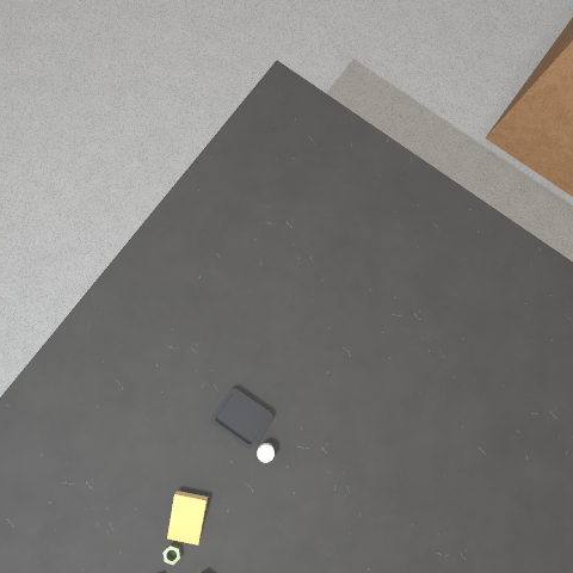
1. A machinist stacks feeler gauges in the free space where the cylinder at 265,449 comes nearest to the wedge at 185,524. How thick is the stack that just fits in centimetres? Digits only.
10.6
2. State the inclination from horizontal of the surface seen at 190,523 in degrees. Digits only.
19
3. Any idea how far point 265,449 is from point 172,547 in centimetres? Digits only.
21.4
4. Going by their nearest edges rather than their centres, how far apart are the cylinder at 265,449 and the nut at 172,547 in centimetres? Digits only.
19.0
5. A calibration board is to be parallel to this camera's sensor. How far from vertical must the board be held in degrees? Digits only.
80
